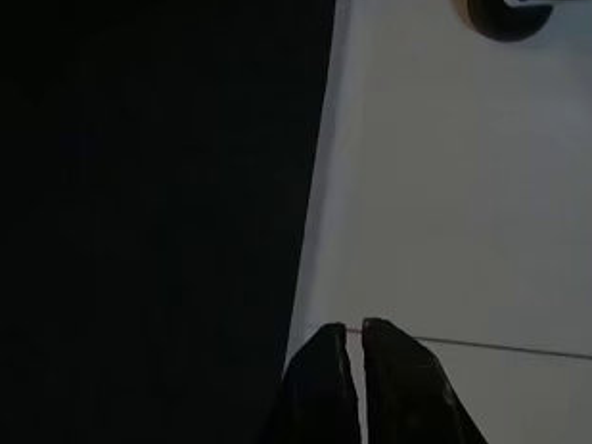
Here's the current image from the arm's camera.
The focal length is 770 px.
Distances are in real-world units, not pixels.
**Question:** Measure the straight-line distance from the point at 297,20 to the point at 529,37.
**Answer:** approx. 18.4 cm

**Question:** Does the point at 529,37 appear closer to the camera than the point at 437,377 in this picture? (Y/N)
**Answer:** N

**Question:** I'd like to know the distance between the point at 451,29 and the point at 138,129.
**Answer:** approx. 25.8 cm

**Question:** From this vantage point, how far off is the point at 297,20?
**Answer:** approx. 59.9 cm

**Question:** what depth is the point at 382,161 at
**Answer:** approx. 63.7 cm

